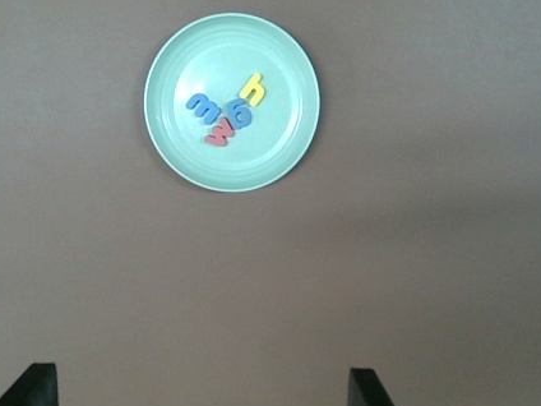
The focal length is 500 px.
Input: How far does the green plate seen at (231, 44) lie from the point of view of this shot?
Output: It's about 0.565 metres away.
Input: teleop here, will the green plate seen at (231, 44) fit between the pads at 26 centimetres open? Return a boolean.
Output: True
